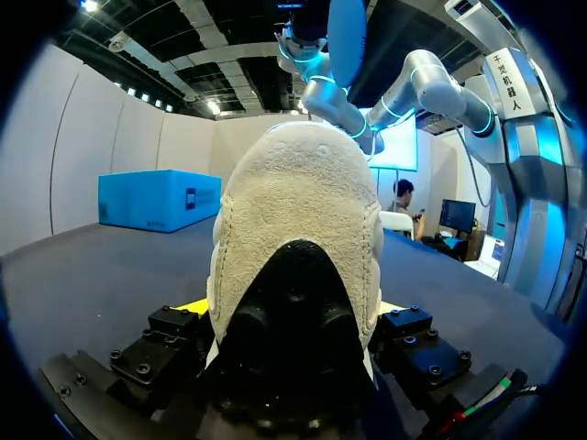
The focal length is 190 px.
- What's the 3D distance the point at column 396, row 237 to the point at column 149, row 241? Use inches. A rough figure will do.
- Around 24 inches.
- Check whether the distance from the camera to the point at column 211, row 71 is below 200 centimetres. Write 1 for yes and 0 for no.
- 0
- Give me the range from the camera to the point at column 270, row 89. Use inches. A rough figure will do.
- The point at column 270, row 89 sits about 181 inches away.
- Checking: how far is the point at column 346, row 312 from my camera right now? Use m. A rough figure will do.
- It's about 0.06 metres away.
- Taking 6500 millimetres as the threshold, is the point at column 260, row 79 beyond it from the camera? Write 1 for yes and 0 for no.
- 0
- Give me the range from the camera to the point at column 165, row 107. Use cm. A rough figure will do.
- The camera is 406 centimetres from the point at column 165, row 107.
